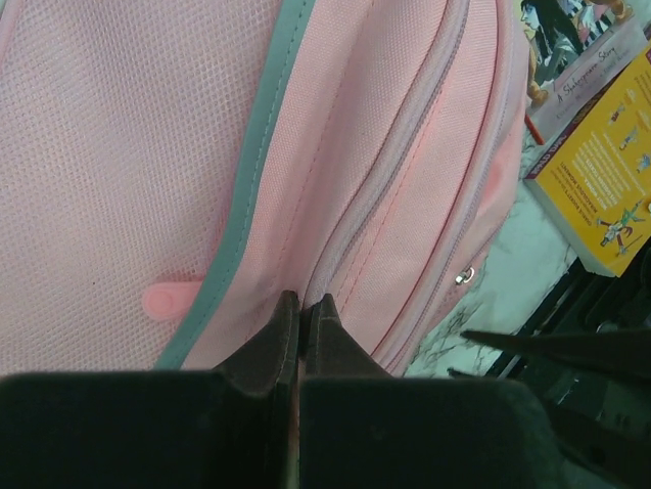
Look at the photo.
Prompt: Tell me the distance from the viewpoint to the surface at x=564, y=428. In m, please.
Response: 0.170 m

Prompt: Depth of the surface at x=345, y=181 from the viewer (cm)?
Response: 13.3 cm

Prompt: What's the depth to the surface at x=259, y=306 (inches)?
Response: 6.4 in

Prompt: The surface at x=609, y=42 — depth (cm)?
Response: 33.5 cm

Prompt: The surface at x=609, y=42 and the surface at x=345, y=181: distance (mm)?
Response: 343 mm

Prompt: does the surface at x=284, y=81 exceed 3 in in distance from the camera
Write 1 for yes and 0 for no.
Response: 1

